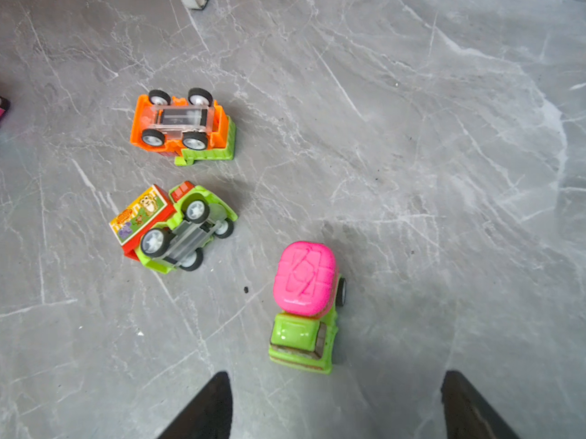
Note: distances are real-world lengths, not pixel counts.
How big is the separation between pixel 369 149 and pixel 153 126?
121 millimetres

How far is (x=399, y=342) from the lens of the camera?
5.59 inches

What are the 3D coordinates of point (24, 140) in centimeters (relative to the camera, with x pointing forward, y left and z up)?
(24.4, 18.5, 5.2)

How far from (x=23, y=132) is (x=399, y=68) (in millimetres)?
266

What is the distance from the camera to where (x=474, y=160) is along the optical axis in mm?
158

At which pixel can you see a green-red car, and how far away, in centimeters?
[173, 226], 15.9 centimeters

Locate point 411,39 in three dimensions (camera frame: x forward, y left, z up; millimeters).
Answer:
(193, -80, 113)

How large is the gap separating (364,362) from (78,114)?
0.25m

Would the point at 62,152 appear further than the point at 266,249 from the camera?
Yes

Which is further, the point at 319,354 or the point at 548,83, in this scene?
the point at 548,83

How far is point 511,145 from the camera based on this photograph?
15.5 centimetres

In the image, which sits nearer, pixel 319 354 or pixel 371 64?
pixel 319 354

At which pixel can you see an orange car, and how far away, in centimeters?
(180,122), 17.9 centimeters

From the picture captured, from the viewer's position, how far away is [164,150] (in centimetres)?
18.5

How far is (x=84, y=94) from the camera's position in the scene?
246 mm

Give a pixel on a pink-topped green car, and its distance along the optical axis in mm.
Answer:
[305, 308], 127 mm

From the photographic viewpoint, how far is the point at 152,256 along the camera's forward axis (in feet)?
0.51

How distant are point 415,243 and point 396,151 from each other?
0.172ft

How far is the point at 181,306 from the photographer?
17.6 cm

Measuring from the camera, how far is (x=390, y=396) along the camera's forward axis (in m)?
0.14
